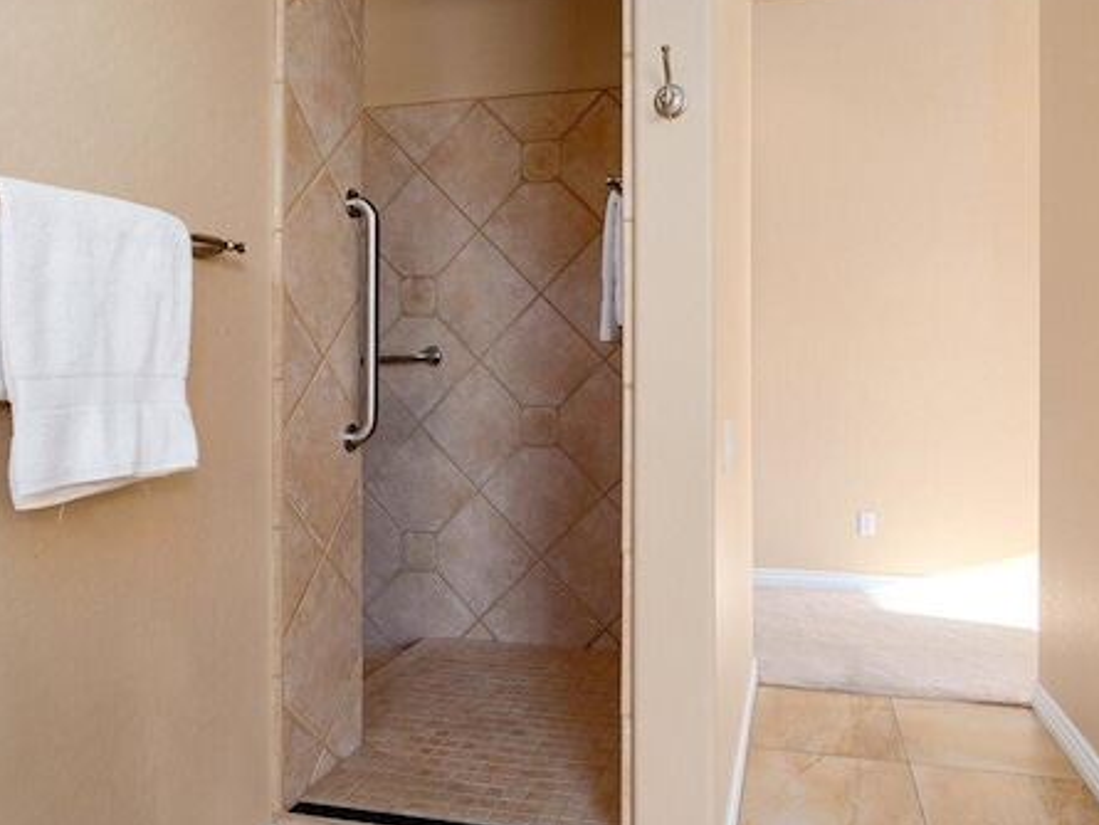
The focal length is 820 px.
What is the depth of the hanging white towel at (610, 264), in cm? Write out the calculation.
Endpoints: (611, 187), (610, 343)
True span ≈ 36.9 cm
Apparent span = √((611 − 610)² + (343 − 187)²) = 156 px
Distance = focal length × true span ÷ apparent span = 820 × 36.9 ÷ 156 = 194.0 cm
